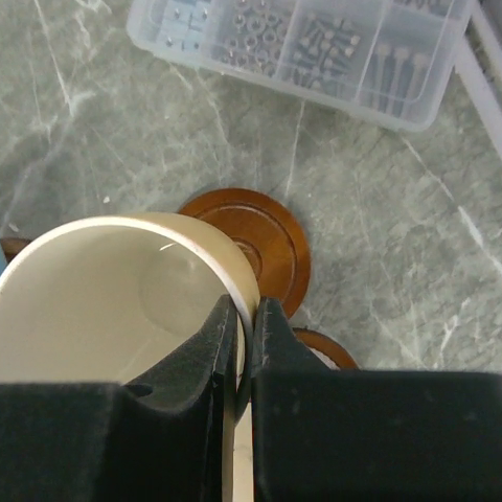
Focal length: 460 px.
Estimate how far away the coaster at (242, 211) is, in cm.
32.3
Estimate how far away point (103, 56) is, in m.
0.33
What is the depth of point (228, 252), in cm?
14.6
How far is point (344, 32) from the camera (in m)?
0.28
